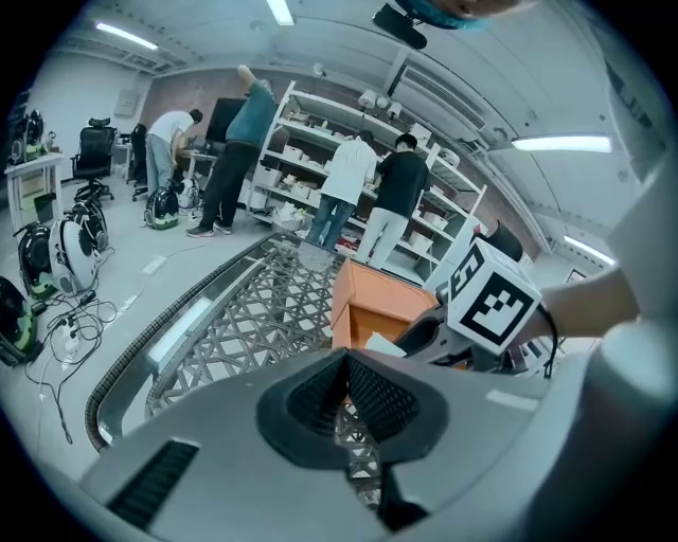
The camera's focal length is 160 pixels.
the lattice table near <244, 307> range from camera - 24 cm.
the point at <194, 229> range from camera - 129 cm.
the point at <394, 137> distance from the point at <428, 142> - 91 cm.
